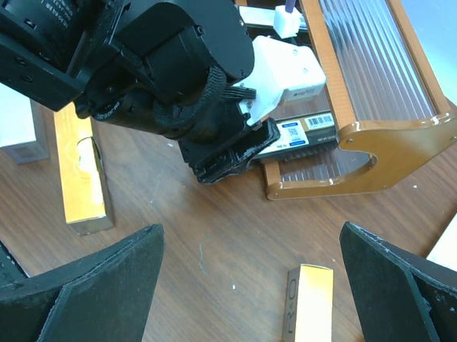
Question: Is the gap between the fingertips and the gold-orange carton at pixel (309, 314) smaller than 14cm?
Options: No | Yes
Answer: No

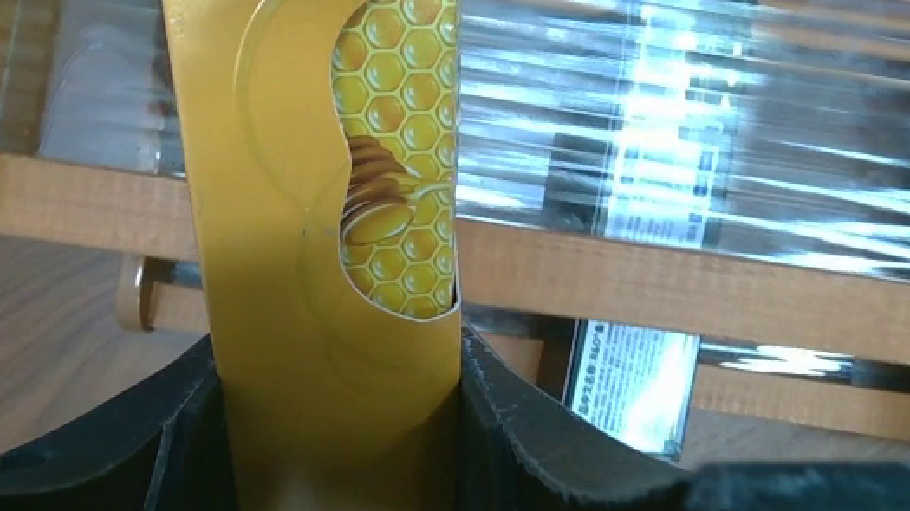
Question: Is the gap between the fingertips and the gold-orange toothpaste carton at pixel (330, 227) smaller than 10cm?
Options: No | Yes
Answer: Yes

